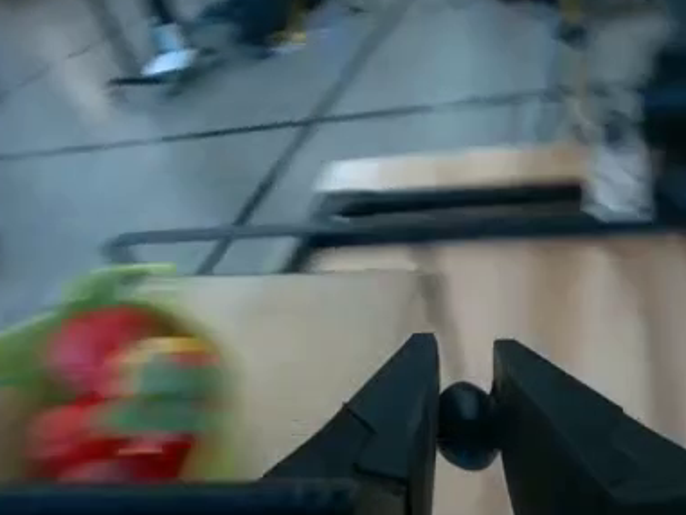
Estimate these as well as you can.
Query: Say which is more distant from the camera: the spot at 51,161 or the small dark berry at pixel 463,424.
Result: The spot at 51,161
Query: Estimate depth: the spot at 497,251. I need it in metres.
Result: 0.54 meters
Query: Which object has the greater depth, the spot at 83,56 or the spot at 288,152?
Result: The spot at 83,56
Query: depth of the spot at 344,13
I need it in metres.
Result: 4.64 meters
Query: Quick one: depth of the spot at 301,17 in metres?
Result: 4.57 meters
